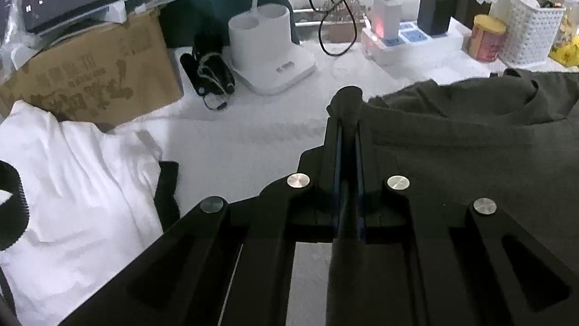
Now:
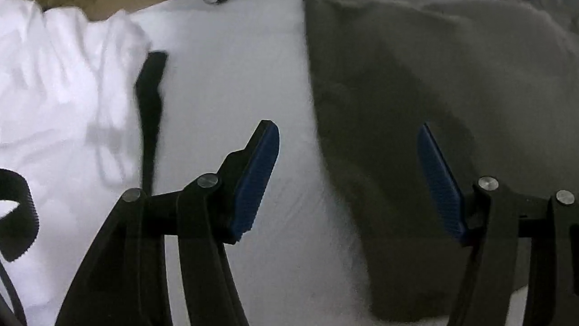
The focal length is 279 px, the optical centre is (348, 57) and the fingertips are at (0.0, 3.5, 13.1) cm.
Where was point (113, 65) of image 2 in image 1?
[133, 180]
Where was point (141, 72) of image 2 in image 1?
[158, 184]
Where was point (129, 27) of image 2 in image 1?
[141, 146]
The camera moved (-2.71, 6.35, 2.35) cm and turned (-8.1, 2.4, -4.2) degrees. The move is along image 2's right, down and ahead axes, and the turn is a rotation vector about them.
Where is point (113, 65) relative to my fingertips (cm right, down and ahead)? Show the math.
Match in image 1: (133, 180)
Lens distortion: too large to triangulate
Estimated depth ≈ 14.7 cm
Right of the camera ≈ -17.0 cm
Down from the camera ≈ 0.6 cm
From the fingertips = (right, down, depth) − fingertips = (-17.0, 0.6, 14.7) − (0.0, 3.5, 13.1) = (-17.0, -2.9, 1.6) cm
If I closed now, would that point be between the fingertips? no
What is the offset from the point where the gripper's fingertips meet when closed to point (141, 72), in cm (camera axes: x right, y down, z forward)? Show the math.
Match in image 1: (158, 184)
Lens distortion: too large to triangulate
Estimated depth ≈ 17.2 cm
Right of the camera ≈ -16.1 cm
Down from the camera ≈ 1.2 cm
From the fingertips = (right, down, depth) − fingertips = (-16.1, 1.2, 17.2) − (0.0, 3.5, 13.1) = (-16.1, -2.3, 4.1) cm
If I closed now, would that point be between the fingertips? no
